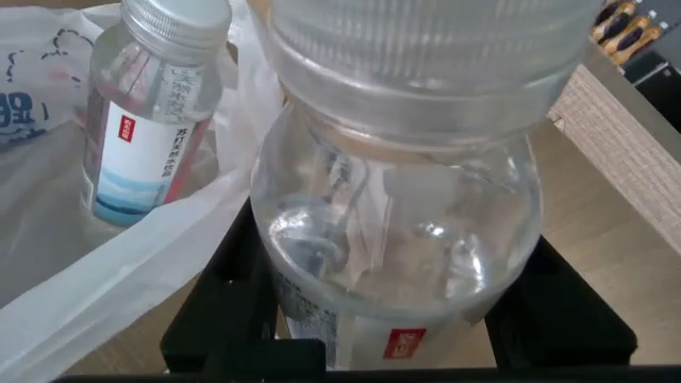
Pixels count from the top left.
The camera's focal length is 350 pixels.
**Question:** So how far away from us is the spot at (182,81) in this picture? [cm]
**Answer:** 17.1 cm

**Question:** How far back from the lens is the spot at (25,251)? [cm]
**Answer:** 22.8 cm

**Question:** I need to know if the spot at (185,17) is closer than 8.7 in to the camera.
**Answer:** Yep

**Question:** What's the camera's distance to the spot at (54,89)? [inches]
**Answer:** 10.0 in

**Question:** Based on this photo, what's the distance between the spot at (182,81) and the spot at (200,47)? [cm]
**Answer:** 1.9 cm

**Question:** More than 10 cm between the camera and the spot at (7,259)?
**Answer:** Yep

